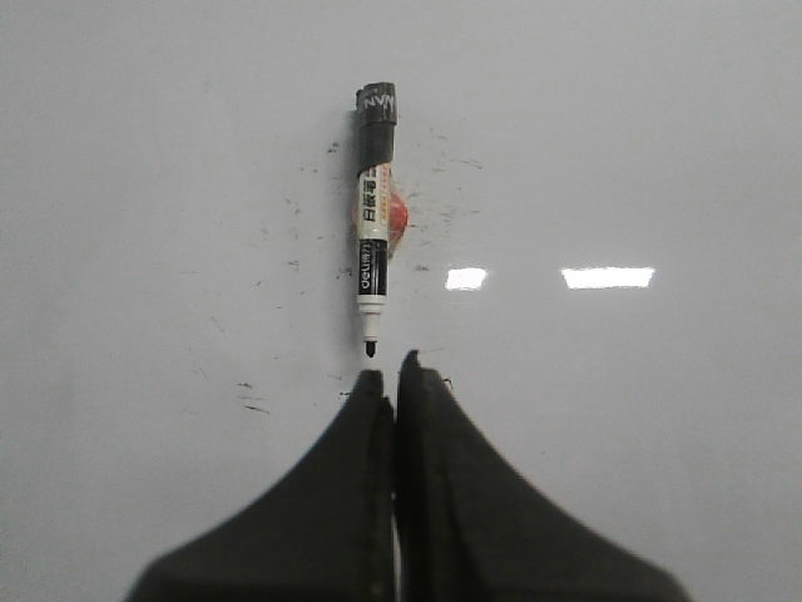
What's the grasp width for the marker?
16 mm

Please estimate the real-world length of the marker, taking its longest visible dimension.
129 mm

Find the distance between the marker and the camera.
305 mm

